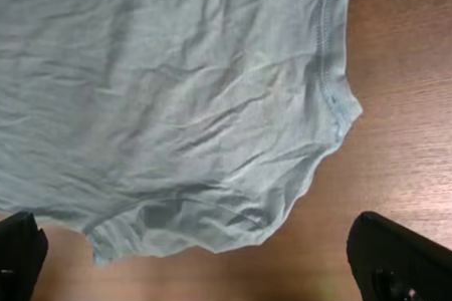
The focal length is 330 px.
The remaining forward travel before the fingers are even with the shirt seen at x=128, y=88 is 227 mm.
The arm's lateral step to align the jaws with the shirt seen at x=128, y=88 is 64 mm to the left.
